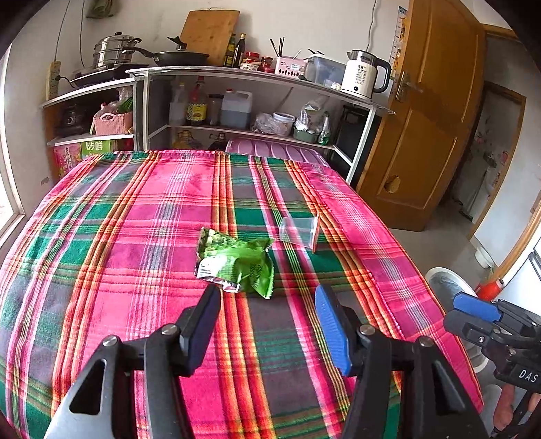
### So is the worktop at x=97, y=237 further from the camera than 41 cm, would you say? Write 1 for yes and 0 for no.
0

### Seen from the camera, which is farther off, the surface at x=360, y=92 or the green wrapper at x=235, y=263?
surface at x=360, y=92

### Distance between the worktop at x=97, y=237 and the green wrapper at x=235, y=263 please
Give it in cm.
16.8

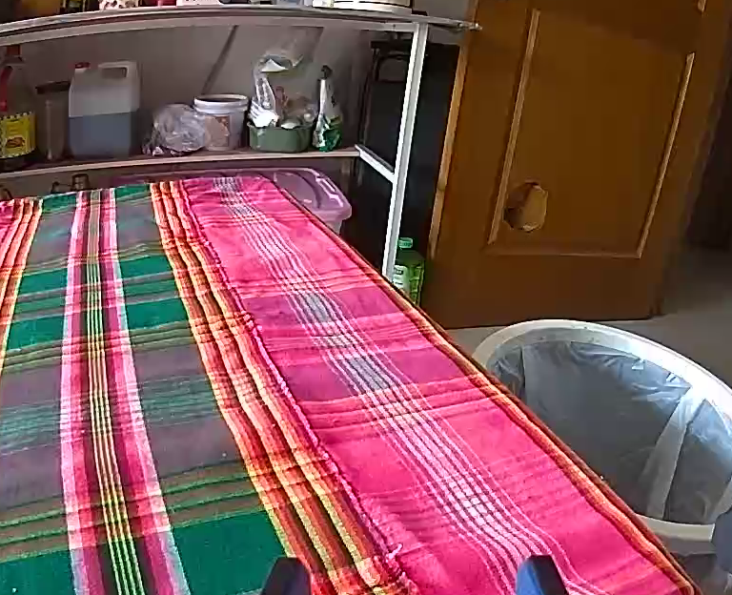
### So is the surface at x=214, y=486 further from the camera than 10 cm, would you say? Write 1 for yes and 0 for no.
1

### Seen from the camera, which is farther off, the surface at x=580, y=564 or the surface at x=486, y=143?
surface at x=486, y=143

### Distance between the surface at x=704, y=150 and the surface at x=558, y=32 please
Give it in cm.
63.1

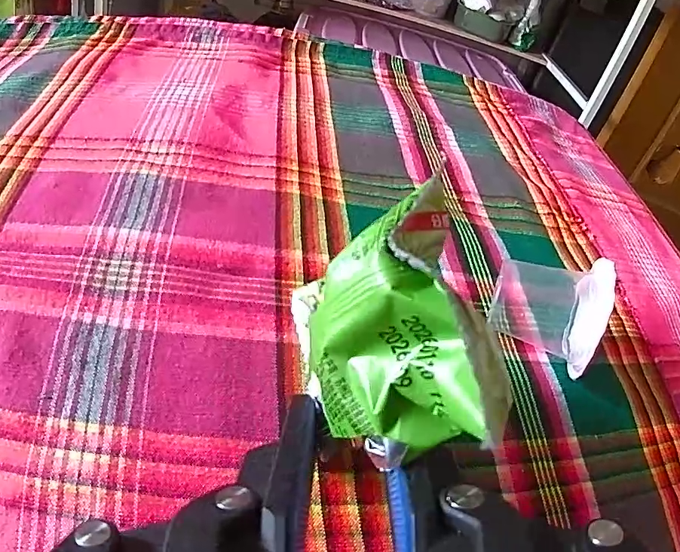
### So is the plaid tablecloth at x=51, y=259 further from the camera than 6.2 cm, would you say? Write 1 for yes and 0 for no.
1

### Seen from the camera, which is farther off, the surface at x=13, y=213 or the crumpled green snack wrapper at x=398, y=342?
surface at x=13, y=213

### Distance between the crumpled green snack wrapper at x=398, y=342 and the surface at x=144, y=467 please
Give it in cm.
7.7

